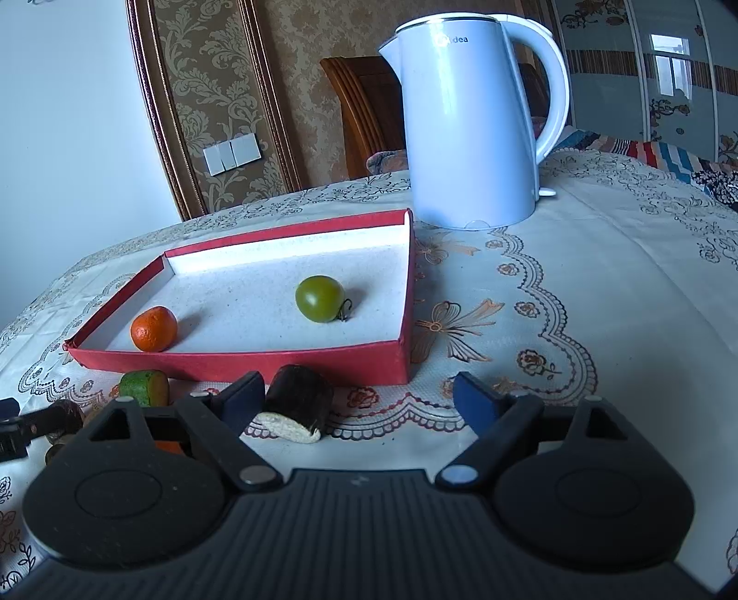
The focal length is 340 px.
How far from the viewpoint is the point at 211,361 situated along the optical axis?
0.650 feet

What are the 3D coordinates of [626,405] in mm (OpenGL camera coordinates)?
(139, -59, -130)

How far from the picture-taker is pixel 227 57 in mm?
832

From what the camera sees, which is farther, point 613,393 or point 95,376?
point 95,376

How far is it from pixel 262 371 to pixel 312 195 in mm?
454

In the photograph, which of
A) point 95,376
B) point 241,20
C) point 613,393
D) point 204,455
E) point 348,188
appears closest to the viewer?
point 204,455

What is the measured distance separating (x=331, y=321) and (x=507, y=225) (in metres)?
0.22

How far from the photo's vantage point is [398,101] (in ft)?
3.90

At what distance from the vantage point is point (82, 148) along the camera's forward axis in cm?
71.7

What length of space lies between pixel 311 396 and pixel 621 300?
0.22 meters

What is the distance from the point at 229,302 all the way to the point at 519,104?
35.5 centimetres

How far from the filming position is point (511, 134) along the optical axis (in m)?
0.30

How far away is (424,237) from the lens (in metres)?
0.34

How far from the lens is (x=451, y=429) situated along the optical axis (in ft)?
0.51

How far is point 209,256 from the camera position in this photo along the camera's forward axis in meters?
0.39

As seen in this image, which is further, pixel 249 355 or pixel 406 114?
pixel 406 114

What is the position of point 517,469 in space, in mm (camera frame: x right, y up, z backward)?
(30, -33, -54)

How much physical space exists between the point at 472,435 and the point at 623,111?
3584 millimetres

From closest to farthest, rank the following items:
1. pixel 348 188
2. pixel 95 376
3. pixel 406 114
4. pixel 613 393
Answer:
pixel 613 393 < pixel 95 376 < pixel 406 114 < pixel 348 188

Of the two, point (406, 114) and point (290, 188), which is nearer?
point (406, 114)

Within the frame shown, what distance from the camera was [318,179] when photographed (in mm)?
1217

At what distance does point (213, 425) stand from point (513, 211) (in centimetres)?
34.8

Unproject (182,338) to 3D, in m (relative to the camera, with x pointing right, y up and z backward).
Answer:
(-0.156, -0.041, -0.276)
